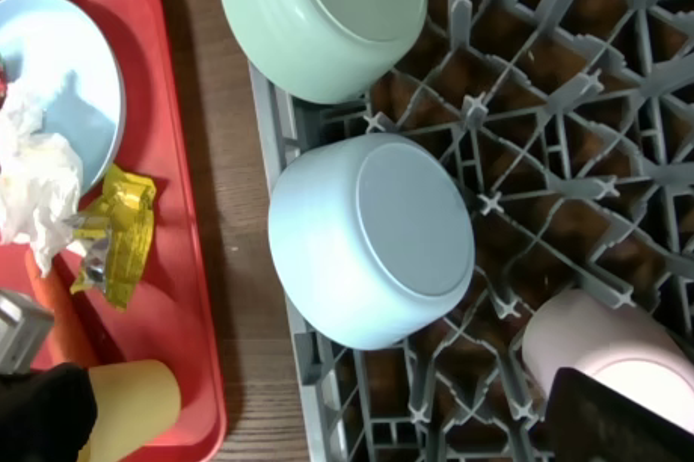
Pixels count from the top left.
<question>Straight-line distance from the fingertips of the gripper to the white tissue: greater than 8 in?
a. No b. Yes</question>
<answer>b. Yes</answer>
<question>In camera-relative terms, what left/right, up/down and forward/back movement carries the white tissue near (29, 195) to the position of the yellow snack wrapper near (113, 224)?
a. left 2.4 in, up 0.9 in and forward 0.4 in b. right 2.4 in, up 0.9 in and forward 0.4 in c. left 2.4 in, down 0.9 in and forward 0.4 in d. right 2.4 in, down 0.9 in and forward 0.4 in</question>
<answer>d. right 2.4 in, down 0.9 in and forward 0.4 in</answer>
